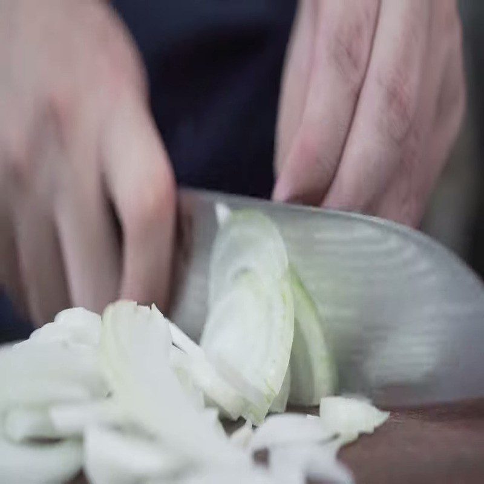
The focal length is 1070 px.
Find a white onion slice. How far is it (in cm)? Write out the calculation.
Position in the image: (289, 431)
Edge pixels: (253, 435), (333, 432)
Apparent span = √((333 − 253)² + (435 − 432)²) = 80 px
Real span ≈ 2.2 cm
Distance from the camera = focal length × real span / apparent span = 1070 × 2.2 / 80 = 29.4 cm
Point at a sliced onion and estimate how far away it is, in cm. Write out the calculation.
Position in the image: (155, 384)
Edge pixels: (107, 308), (205, 460)
Apparent span = √((205 − 107)² + (460 − 308)²) = 181 px
Real span ≈ 4.9 cm
Distance from the camera = focal length × real span / apparent span = 1070 × 4.9 / 181 = 29.0 cm
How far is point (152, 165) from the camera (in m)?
0.369
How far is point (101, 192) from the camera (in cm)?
38.6
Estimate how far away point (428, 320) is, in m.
0.332
